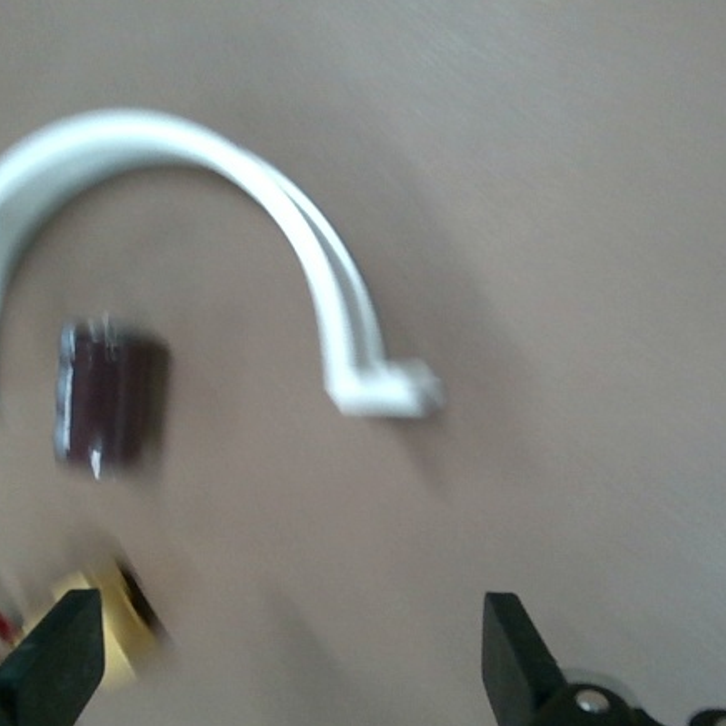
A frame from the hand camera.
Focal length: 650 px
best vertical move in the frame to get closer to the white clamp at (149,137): up
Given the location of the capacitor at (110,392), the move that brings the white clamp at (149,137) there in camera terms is 0.018 m to the left, 0.078 m down and 0.019 m forward.
